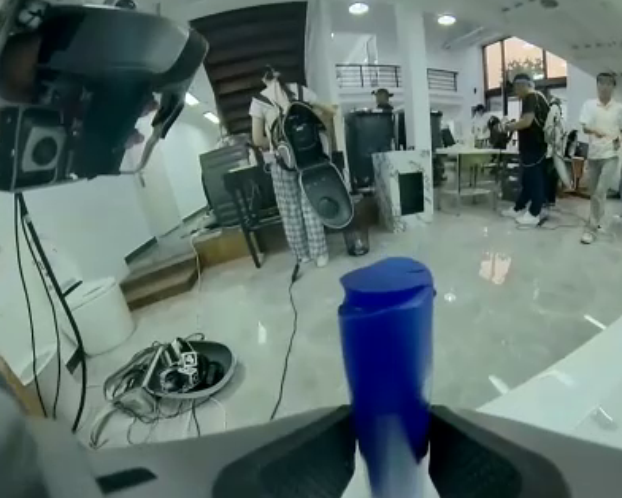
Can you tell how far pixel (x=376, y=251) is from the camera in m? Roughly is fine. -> 2.1m
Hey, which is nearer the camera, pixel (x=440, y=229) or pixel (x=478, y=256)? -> pixel (x=478, y=256)
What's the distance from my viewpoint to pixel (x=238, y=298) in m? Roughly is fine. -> 1.9m
